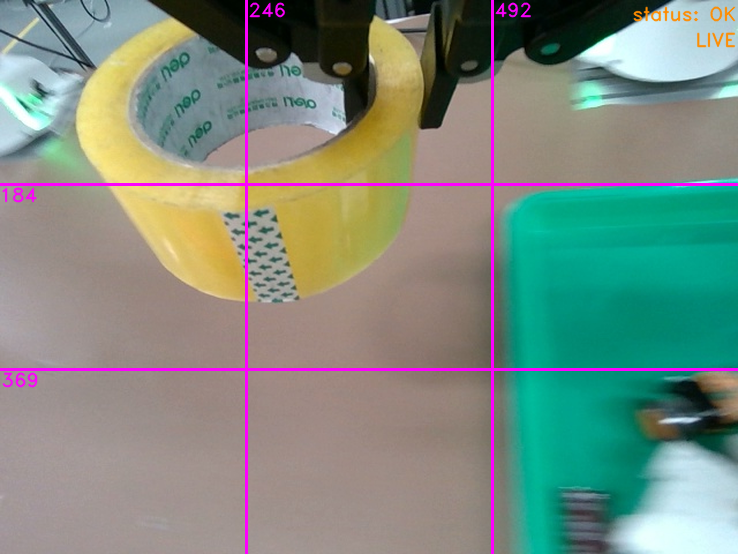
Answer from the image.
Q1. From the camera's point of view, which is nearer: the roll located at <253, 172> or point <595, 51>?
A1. roll located at <253, 172>

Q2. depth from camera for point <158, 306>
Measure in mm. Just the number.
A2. 506

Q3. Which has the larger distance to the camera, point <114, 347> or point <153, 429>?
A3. point <114, 347>

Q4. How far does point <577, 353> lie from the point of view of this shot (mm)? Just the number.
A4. 360

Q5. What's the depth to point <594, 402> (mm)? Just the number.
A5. 337

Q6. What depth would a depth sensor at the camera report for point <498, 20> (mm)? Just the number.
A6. 92

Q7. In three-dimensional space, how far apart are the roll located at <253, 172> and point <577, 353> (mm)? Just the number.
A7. 327

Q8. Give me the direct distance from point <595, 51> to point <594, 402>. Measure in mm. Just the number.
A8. 438

